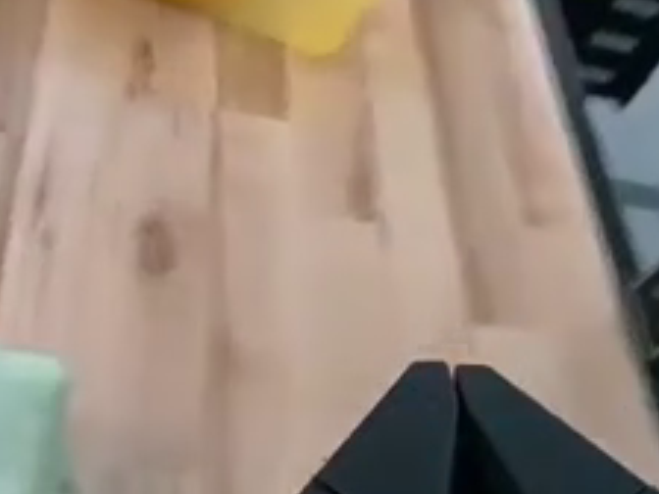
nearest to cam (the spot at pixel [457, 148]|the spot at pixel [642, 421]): spot at pixel [642, 421]
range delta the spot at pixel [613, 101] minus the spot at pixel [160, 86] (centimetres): 40.1
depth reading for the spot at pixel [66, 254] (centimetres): 42.9
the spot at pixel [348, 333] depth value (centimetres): 44.9
